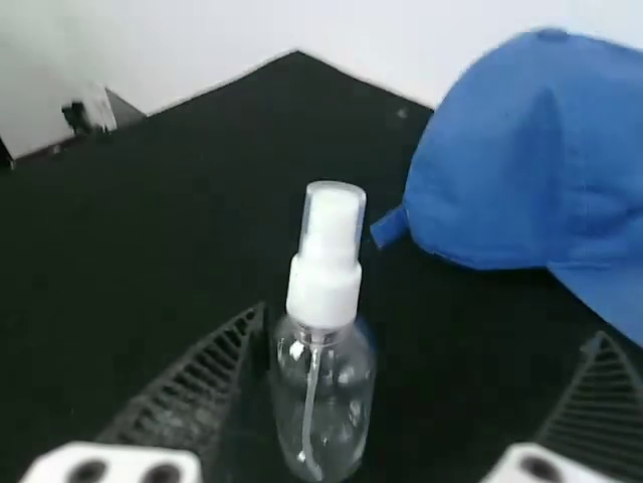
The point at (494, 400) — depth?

0.221 meters

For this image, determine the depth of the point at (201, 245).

0.297 meters

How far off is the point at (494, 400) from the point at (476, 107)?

0.148 meters

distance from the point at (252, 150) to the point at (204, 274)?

0.120 meters

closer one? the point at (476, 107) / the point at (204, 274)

the point at (476, 107)

